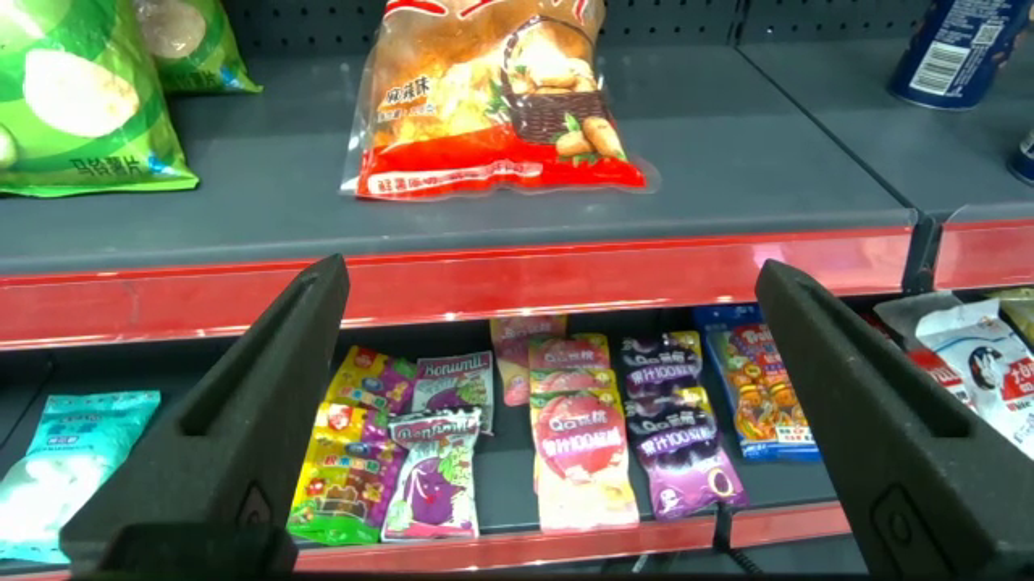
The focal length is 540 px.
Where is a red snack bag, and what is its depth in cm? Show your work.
Pixel: (482, 113)
Edge pixels: (361, 100), (603, 100)
Apparent size = 603 - 361 = 242 px
Physical size ≈ 15.0 cm
Distance = focal length × physical size / apparent size = 540 × 15.0 / 242 = 33.5 cm
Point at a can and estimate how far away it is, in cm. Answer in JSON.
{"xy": [971, 31], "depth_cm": 39.1}
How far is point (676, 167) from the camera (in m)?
0.358
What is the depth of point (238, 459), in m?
0.075
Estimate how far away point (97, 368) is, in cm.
77.8
